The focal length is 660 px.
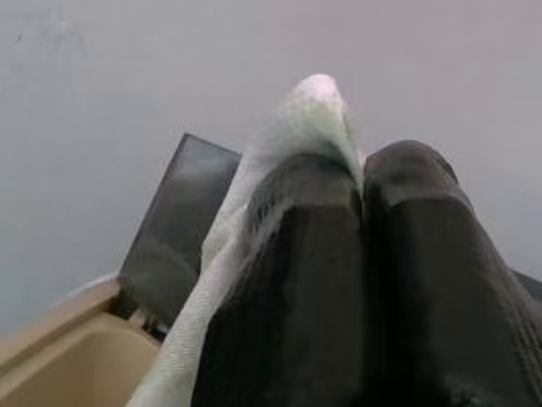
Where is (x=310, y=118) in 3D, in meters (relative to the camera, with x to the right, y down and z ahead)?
(0.005, -0.012, 0.090)

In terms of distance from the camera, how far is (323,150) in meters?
0.089

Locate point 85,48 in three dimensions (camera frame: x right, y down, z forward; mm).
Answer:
(-214, -180, 759)

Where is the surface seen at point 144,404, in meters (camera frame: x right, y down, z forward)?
(-0.015, 0.024, 0.084)

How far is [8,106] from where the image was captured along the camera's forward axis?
0.772 meters

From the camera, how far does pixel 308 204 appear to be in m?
0.071

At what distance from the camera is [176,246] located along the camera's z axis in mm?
570

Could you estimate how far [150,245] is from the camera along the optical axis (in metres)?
0.577

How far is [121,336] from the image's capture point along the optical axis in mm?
533

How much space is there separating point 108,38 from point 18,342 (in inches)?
16.70

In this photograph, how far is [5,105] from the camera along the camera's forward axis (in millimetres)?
772

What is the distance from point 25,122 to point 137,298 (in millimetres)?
309

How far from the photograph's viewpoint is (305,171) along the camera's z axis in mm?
82

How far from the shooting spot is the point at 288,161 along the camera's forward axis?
88 mm
